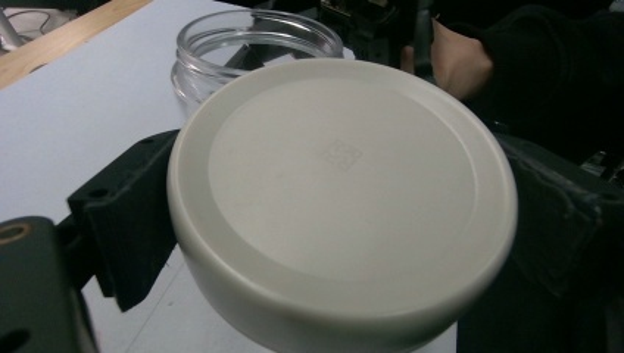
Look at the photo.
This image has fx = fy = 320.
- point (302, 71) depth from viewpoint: 10 cm.
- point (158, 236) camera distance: 8 cm.
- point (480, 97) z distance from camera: 24 cm.
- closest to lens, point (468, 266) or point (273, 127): Point (468, 266).
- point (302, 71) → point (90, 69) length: 41 cm.
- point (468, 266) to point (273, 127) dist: 6 cm.
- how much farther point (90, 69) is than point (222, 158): 31 cm.
